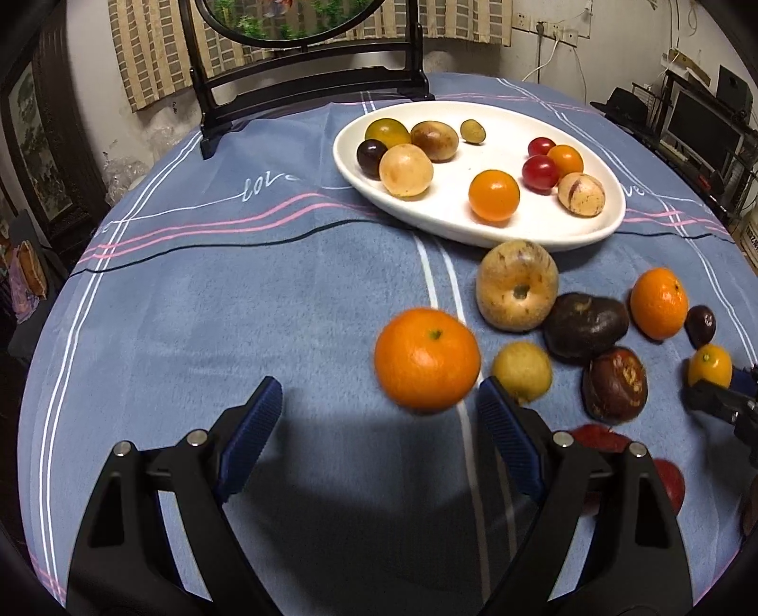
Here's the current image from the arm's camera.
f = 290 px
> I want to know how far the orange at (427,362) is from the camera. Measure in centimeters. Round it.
approx. 10 centimeters
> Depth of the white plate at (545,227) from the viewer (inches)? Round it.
approx. 7 inches
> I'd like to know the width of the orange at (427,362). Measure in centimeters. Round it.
approx. 4 centimeters
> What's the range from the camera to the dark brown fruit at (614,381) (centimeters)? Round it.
approx. 10 centimeters
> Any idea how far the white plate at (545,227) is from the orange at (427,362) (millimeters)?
approx. 149 millimeters
